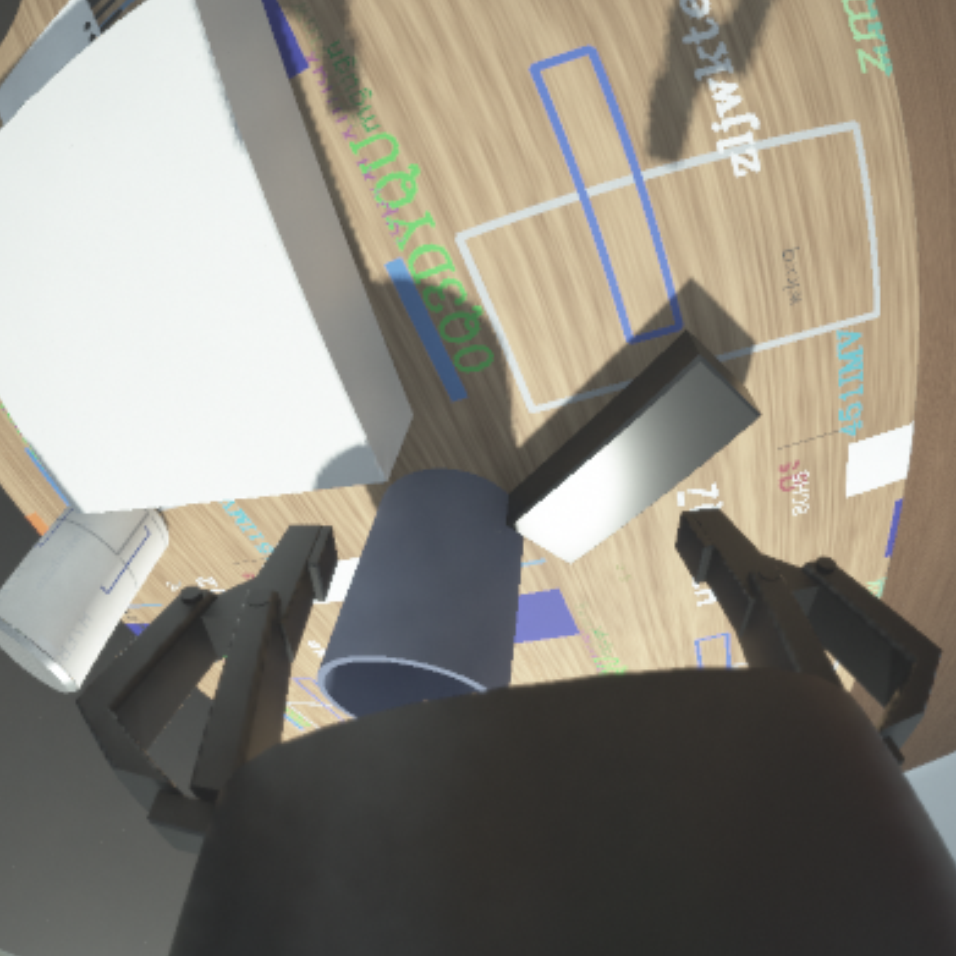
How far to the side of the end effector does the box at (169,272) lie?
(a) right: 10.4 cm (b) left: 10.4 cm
b
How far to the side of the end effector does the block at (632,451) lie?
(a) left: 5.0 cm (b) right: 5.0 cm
b
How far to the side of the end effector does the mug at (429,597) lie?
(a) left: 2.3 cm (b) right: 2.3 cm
a
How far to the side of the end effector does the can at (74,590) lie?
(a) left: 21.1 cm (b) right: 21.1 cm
a
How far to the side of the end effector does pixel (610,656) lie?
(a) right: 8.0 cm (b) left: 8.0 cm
a
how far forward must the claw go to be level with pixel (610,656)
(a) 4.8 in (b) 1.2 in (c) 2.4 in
a
